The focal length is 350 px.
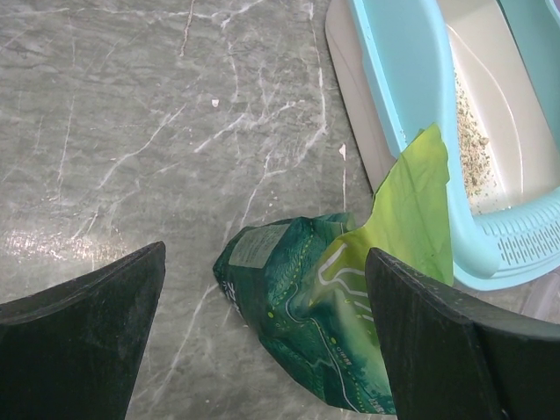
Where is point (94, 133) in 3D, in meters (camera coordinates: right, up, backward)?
(-0.183, 0.075, -0.337)

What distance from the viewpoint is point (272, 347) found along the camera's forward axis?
288 millimetres

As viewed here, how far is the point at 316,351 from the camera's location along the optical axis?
25.9 cm

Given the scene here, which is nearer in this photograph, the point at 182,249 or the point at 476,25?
the point at 182,249

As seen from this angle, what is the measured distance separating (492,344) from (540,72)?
2.007 ft

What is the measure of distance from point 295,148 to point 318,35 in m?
0.192

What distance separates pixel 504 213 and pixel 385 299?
0.390 meters

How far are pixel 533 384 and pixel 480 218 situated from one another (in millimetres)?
397

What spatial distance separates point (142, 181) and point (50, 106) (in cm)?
11.0

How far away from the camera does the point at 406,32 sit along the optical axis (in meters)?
0.365

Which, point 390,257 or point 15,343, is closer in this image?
point 15,343

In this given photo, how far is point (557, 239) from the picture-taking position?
43.4cm

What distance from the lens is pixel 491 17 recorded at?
1.816 ft

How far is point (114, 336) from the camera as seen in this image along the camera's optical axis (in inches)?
4.10

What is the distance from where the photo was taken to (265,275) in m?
0.255

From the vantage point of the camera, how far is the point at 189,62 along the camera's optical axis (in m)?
0.400

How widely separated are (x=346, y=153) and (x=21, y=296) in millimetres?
385

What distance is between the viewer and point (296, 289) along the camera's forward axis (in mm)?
238

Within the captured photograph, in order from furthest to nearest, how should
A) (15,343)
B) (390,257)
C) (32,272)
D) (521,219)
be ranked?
(521,219)
(32,272)
(390,257)
(15,343)

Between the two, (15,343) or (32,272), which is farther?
(32,272)

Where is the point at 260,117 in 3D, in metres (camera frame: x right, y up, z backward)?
(-0.024, 0.113, -0.422)

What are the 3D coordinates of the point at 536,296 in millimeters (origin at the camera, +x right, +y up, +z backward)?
(417, -141, -554)

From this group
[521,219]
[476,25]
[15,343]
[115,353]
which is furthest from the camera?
[476,25]
